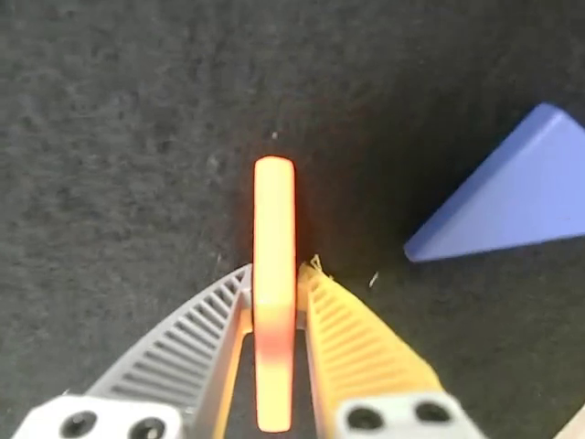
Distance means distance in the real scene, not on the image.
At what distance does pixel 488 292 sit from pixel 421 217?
0.036 meters

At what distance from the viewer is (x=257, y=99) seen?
99mm

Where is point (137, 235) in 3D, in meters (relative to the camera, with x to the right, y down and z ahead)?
(-0.044, 0.004, 0.116)

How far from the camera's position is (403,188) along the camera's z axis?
0.111 metres

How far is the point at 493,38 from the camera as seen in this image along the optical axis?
9.3 cm

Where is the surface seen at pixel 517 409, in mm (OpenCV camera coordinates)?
(86, 72, 157)

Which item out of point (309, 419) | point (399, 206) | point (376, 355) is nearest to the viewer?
point (376, 355)

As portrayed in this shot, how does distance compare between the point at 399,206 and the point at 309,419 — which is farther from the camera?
the point at 309,419

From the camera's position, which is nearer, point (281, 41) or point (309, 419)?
point (281, 41)

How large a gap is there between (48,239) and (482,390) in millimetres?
153

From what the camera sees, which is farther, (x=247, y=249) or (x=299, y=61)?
(x=247, y=249)

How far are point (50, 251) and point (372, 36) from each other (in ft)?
0.340

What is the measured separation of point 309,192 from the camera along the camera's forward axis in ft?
0.364

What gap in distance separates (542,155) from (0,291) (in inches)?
6.08

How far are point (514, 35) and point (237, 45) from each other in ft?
0.203

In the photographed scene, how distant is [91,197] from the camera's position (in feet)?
0.362

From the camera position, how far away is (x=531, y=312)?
133 millimetres

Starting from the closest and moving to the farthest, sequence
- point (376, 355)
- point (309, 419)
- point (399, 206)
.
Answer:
point (376, 355), point (399, 206), point (309, 419)

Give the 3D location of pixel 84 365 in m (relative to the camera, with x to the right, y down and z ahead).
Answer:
(-0.071, 0.049, 0.141)

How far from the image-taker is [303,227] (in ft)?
0.383

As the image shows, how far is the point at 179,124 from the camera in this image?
10.1cm

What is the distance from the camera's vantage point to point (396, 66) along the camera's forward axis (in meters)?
0.095
